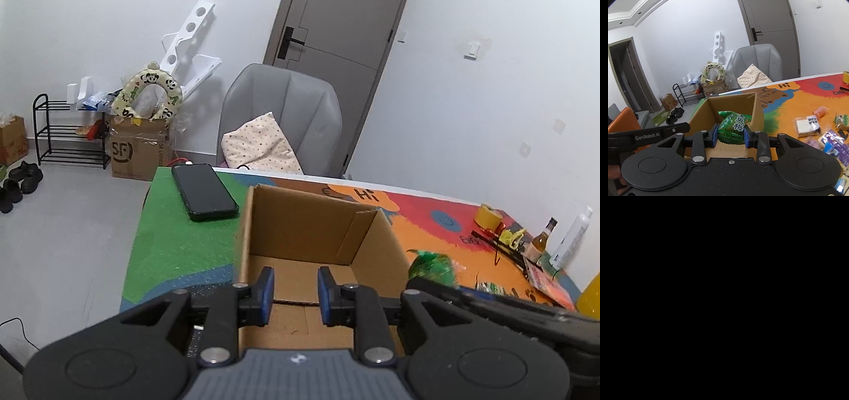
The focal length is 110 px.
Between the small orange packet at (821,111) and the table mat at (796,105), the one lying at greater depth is the table mat.
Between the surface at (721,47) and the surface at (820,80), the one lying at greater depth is the surface at (721,47).
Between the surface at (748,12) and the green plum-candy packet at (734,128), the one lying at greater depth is the surface at (748,12).
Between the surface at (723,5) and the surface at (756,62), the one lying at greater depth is the surface at (723,5).
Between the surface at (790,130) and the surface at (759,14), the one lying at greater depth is the surface at (759,14).
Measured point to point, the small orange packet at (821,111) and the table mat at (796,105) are 0.10 m apart.
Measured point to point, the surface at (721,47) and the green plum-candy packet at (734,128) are 1.85 m apart.
